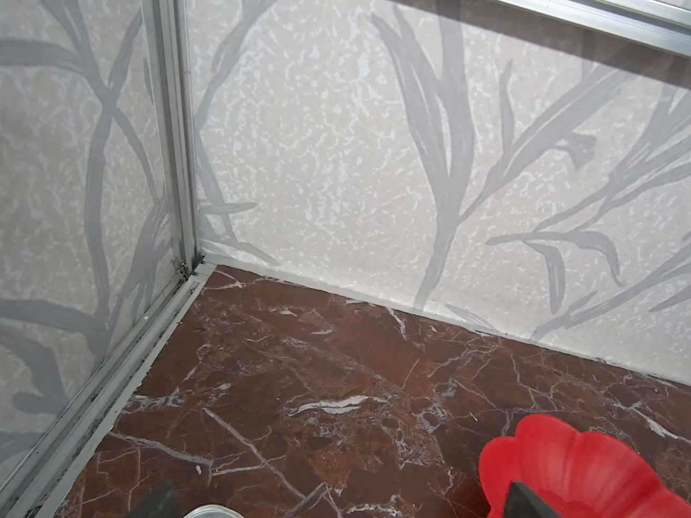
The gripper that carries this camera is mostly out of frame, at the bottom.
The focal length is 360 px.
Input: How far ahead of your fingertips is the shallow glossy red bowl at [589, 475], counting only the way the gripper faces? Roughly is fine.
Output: Roughly 21 cm
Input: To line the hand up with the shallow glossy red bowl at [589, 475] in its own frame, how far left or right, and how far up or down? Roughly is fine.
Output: Right: 28 cm and down: 26 cm
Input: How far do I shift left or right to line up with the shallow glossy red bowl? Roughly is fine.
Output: Right: 28 cm
